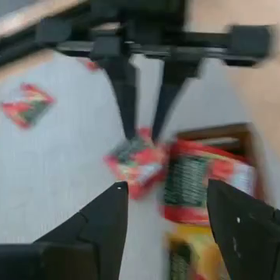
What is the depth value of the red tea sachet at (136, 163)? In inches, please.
11.7 in.
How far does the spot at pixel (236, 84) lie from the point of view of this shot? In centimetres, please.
31.2 cm.
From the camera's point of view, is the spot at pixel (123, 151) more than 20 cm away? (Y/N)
Y.
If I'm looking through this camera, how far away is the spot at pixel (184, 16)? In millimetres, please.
195 mm.
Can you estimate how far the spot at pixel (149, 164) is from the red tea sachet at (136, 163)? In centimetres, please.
1.7 cm.
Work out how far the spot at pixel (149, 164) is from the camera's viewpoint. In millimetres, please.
290 mm.
